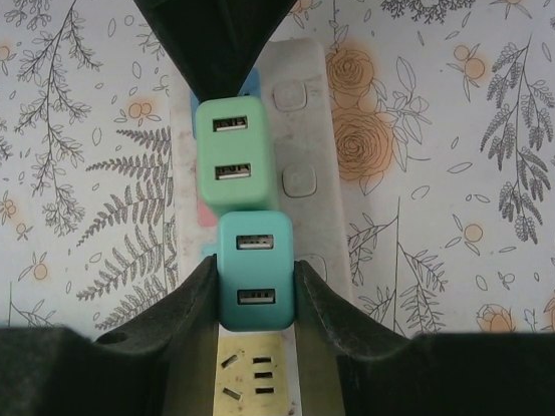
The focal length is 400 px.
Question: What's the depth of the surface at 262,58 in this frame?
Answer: 19.4 cm

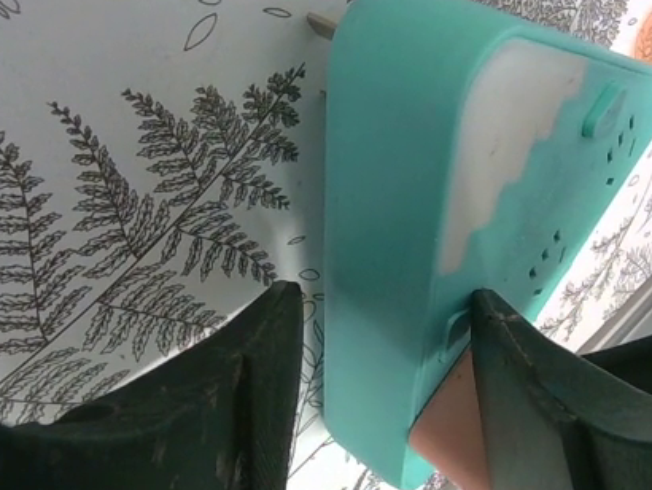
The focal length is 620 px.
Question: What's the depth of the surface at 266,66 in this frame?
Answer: 13.4 cm

